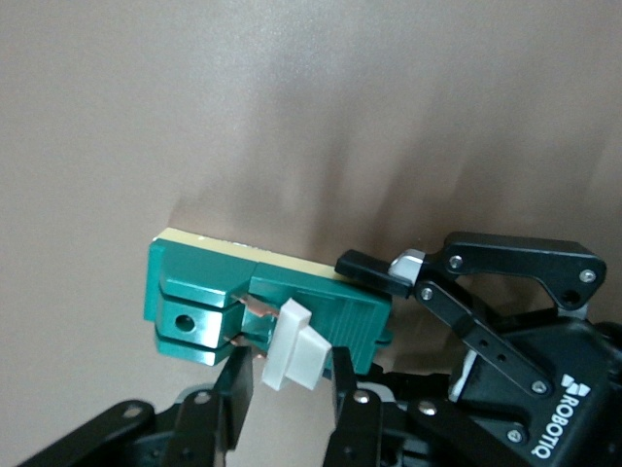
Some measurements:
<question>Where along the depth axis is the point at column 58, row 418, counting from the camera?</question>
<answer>about 246 mm</answer>
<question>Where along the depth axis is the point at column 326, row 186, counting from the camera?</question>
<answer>about 187 mm</answer>
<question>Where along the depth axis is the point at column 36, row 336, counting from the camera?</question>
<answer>about 225 mm</answer>
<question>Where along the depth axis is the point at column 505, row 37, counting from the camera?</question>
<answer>about 162 mm</answer>
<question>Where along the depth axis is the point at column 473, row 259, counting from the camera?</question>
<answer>about 155 mm</answer>
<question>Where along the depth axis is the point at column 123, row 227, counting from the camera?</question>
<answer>about 199 mm</answer>
